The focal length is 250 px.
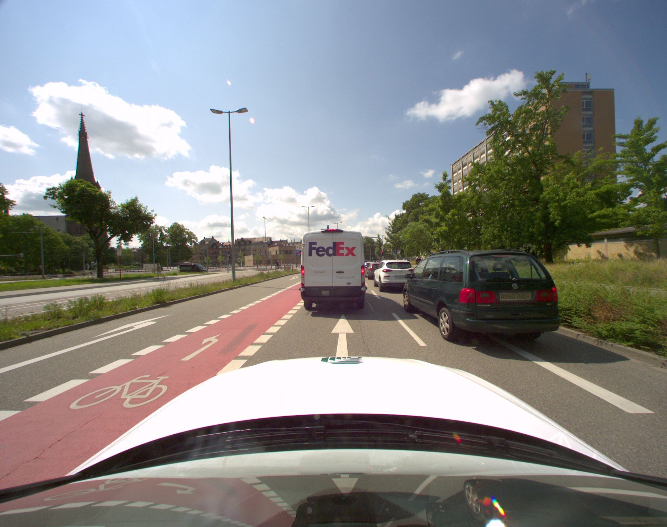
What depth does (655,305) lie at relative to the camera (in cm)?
395

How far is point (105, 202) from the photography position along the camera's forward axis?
2809cm

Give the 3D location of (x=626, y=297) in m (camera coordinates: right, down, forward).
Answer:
(5.29, 0.64, 4.59)

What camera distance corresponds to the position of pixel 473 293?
14.4 ft

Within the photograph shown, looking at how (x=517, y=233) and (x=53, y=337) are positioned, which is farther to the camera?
(x=517, y=233)

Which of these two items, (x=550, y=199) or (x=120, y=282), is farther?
(x=120, y=282)

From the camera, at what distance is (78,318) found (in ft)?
21.1

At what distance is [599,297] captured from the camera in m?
4.94

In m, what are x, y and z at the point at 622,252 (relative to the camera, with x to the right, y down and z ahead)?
(25.67, -0.90, 22.53)

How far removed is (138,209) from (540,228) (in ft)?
135

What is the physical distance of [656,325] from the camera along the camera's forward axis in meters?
3.76

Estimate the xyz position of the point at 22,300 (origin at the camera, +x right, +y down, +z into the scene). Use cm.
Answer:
(-1742, 213, 1379)

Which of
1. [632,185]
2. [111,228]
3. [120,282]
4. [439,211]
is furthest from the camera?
[111,228]

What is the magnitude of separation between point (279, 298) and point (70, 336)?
640 centimetres

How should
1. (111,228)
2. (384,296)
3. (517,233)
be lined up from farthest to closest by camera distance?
(111,228)
(517,233)
(384,296)

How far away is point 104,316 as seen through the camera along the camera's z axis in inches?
271

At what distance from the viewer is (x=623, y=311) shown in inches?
172

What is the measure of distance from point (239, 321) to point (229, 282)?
35.6ft

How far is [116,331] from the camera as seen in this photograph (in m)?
5.86

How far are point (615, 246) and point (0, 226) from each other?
67.1 m

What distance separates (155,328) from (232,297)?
5247mm

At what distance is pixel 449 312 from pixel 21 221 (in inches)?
4970

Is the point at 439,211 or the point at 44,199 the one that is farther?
the point at 44,199
